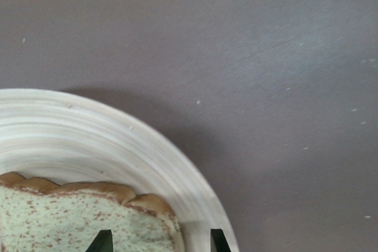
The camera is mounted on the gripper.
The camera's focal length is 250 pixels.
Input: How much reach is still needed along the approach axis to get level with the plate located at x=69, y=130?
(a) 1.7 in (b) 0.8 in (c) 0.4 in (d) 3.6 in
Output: (c) 0.4 in
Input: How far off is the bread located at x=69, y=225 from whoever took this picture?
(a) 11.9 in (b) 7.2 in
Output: (b) 7.2 in
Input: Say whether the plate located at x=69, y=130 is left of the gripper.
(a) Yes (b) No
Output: (a) Yes
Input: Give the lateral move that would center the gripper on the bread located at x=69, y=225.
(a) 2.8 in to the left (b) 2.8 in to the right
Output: (a) 2.8 in to the left
